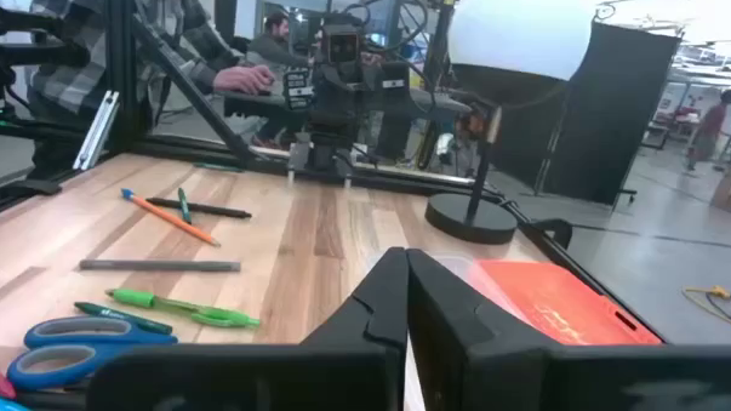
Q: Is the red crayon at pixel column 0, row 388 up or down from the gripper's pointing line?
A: down
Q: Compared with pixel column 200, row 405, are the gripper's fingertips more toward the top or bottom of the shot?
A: top
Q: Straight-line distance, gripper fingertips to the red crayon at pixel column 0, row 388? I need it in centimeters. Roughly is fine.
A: 29 cm
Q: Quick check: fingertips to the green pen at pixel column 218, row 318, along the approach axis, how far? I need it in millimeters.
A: 188 mm
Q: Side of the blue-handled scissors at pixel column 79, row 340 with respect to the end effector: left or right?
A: left
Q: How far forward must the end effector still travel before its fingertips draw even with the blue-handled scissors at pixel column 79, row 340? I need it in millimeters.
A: 135 mm
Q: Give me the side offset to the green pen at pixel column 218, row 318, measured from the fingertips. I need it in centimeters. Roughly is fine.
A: left: 14 cm
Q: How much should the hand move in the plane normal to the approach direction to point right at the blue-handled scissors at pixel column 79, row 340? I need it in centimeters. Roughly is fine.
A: left: 22 cm and down: 14 cm
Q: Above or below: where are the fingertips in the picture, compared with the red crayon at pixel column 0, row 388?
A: above
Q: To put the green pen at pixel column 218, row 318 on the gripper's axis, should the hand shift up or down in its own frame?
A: down
